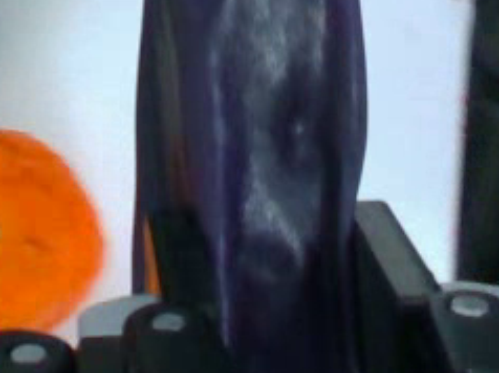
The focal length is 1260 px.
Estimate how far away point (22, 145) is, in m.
0.324
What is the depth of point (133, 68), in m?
0.373
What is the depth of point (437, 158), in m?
0.372
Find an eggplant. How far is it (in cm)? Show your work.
Position in the image: (252, 80)
Endpoints: (142, 60), (363, 44)
Apparent span = √((363 - 142)² + (60 - 44)²) = 222 px
Physical span ≈ 3.5 cm
Distance from the camera = focal length × physical span / apparent span = 1260 × 3.5 / 222 = 19.9 cm
